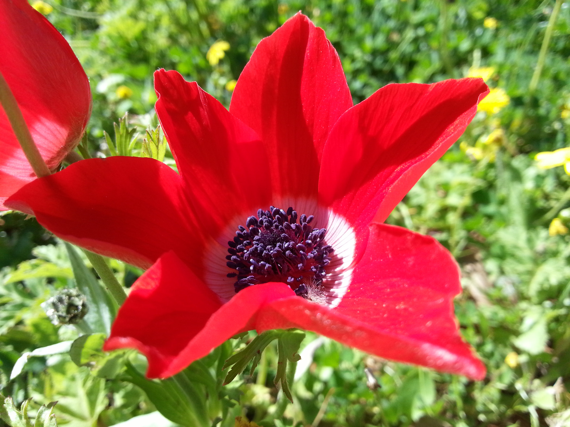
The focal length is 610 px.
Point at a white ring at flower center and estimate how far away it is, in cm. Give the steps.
Pixel: (321, 220)
Edge pixels: (203, 259), (355, 243)
Size in the image = sqrt((355 - 203)^2 + (259 - 243)^2) = 153 px
True size ≈ 2.2 cm
Distance from the camera = focal length * true size / size in the image = 610 * 2.2 / 153 = 8.8 cm
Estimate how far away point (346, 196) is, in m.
0.087
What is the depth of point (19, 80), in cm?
7.0
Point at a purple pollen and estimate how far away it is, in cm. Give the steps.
Pixel: (279, 250)
Edge pixels: (227, 250), (332, 250)
Size in the image = 332 - 227 = 105 px
True size ≈ 1.5 cm
Distance from the camera = focal length * true size / size in the image = 610 * 1.5 / 105 = 8.7 cm
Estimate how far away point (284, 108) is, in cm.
8.6
